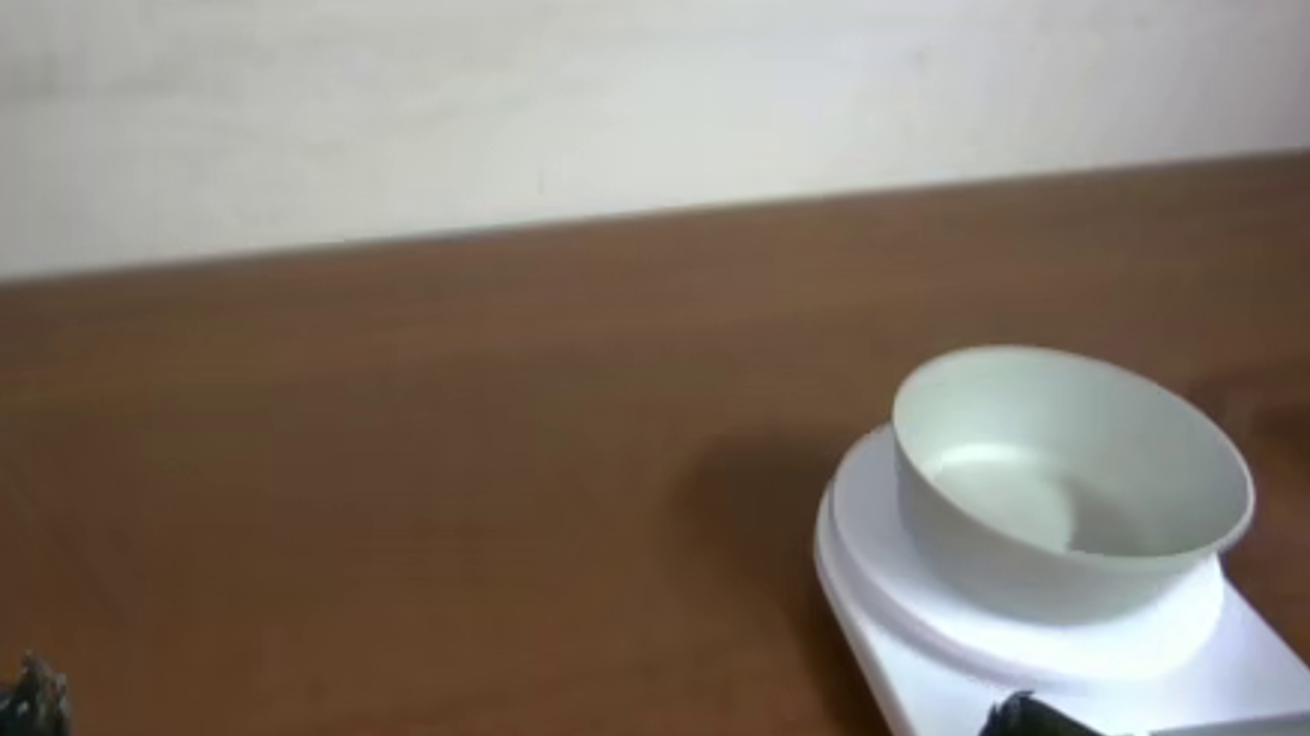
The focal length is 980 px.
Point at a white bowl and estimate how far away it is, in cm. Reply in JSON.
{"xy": [1078, 483], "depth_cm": 39.3}
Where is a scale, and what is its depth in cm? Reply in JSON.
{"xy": [1176, 677], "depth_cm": 34.1}
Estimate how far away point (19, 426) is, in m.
0.51
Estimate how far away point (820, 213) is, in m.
0.69
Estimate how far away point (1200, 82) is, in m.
0.71
